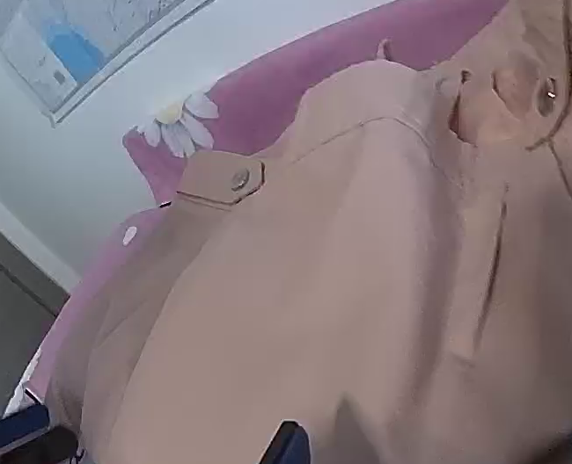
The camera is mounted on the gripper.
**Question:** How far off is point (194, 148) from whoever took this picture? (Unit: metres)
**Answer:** approx. 0.598 m

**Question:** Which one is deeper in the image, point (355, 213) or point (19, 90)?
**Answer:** point (19, 90)

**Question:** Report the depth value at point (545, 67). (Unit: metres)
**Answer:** approx. 0.178 m

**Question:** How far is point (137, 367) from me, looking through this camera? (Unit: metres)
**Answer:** approx. 0.237 m

